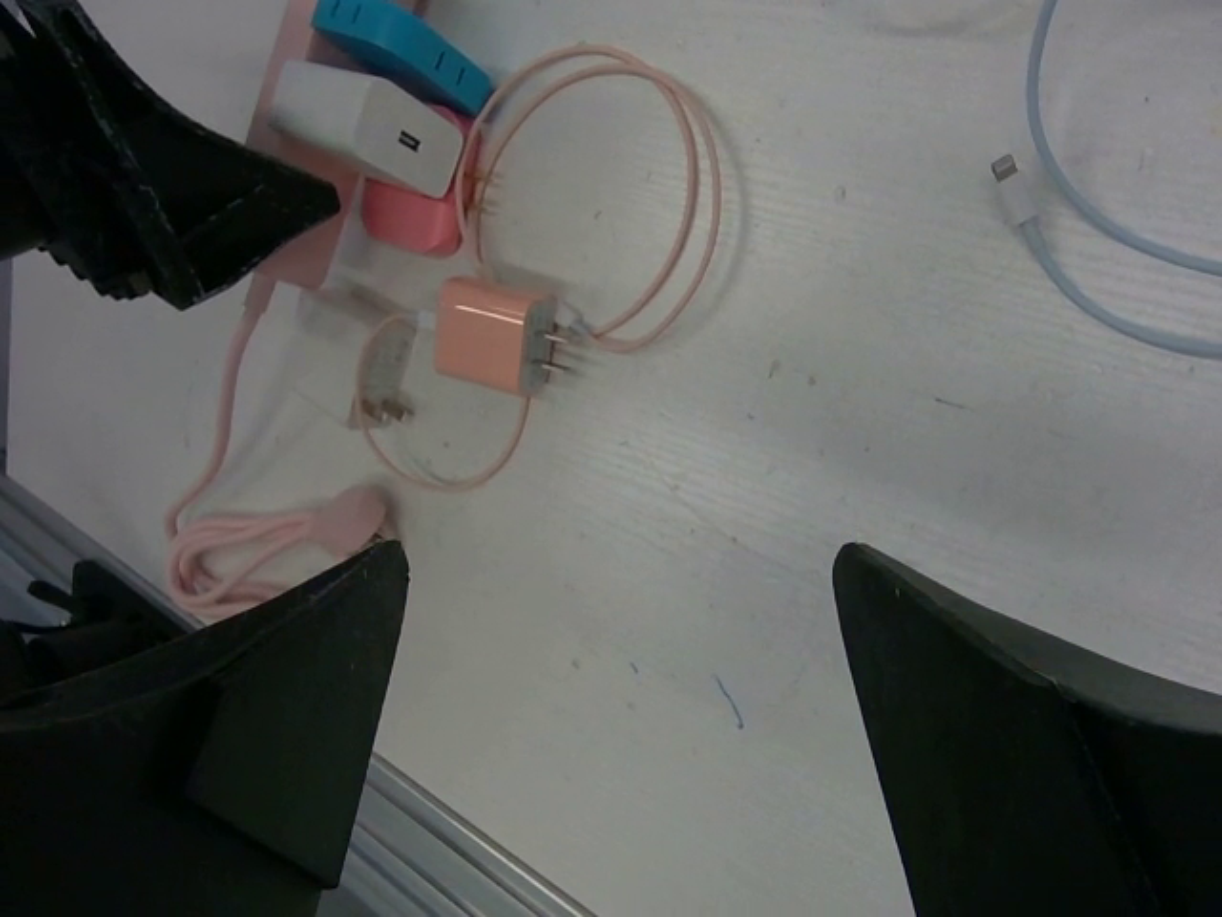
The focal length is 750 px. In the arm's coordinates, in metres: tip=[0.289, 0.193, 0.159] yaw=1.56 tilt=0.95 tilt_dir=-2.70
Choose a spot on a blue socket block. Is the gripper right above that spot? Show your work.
Blue socket block: at (379, 33)
Going straight down, the gripper lands at: (831, 498)
Offset right in the image ≈ -0.151 m
Offset up in the image ≈ 0.174 m
Image right, in the arm's axes = (cos(yaw), sin(yaw)) = (cos(1.56), sin(1.56)) = (0.011, 1.000)
Image up, in the arm's axes = (-sin(yaw), cos(yaw)) = (-1.000, 0.011)
Move = offset right * image right + offset up * image up = -0.151 * (0.011, 1.000) + 0.174 * (-1.000, 0.011) = (-0.176, -0.149) m
Target = tip + move = (0.289, 0.193) + (-0.176, -0.149) = (0.113, 0.044) m
Distance to move = sqrt((-0.176)^2 + (-0.149)^2) = 0.231 m
Lined up (within 0.02 m)? 0.231 >= 0.02, so no
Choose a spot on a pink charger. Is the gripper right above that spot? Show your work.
Pink charger: at (409, 220)
Going straight down, the gripper lands at: (831, 498)
Offset right in the image ≈ -0.190 m
Offset up in the image ≈ 0.122 m
Image right, in the arm's axes = (cos(yaw), sin(yaw)) = (cos(1.56), sin(1.56)) = (0.011, 1.000)
Image up, in the arm's axes = (-sin(yaw), cos(yaw)) = (-1.000, 0.011)
Move = offset right * image right + offset up * image up = -0.190 * (0.011, 1.000) + 0.122 * (-1.000, 0.011) = (-0.124, -0.189) m
Target = tip + move = (0.289, 0.193) + (-0.124, -0.189) = (0.165, 0.004) m
Distance to move = sqrt((-0.124)^2 + (-0.189)^2) = 0.226 m
Lined up (within 0.02 m)? 0.226 >= 0.02, so no
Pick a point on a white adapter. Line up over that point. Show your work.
White adapter: at (354, 115)
Going straight down, the gripper lands at: (831, 498)
Offset right in the image ≈ -0.158 m
Offset up in the image ≈ 0.143 m
Image right, in the arm's axes = (cos(yaw), sin(yaw)) = (cos(1.56), sin(1.56)) = (0.011, 1.000)
Image up, in the arm's axes = (-sin(yaw), cos(yaw)) = (-1.000, 0.011)
Move = offset right * image right + offset up * image up = -0.158 * (0.011, 1.000) + 0.143 * (-1.000, 0.011) = (-0.145, -0.156) m
Target = tip + move = (0.289, 0.193) + (-0.145, -0.156) = (0.144, 0.037) m
Distance to move = sqrt((-0.145)^2 + (-0.156)^2) = 0.213 m
Already lined up (within 0.02 m)? 0.213 >= 0.02, so no
